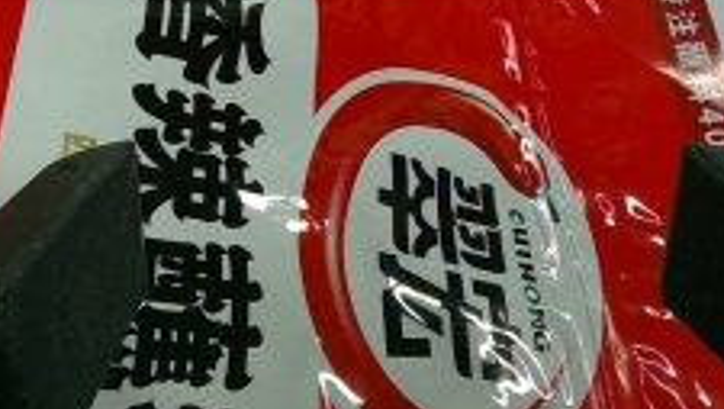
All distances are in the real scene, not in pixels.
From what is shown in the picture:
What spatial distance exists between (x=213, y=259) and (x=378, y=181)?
37 millimetres

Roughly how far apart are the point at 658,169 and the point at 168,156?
107mm

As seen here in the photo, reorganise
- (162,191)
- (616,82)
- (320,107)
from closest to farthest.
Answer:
(162,191), (320,107), (616,82)

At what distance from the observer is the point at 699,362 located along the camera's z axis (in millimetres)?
144

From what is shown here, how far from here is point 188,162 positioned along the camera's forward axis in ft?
0.420

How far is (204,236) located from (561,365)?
7.2 cm

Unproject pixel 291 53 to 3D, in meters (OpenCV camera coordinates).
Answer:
(-0.015, -0.032, 0.146)

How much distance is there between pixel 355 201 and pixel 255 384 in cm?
4.0

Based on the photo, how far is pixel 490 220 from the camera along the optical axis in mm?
148

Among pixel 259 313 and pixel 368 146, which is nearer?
pixel 259 313

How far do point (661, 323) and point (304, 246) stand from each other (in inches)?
2.94

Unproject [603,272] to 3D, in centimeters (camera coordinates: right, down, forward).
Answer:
(5.0, 1.4, 14.8)

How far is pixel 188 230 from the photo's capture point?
124 mm

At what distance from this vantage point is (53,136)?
11.7 cm

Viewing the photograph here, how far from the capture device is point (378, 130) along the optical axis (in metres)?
0.147

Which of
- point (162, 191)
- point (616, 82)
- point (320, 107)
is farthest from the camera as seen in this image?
point (616, 82)

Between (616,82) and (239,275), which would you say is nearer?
(239,275)

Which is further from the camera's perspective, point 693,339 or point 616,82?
point 616,82

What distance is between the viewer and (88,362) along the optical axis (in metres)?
0.078

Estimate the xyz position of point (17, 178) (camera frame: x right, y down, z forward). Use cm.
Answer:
(-5.6, -0.4, 11.2)

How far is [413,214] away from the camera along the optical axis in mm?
143

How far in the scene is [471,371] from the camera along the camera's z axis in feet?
0.439
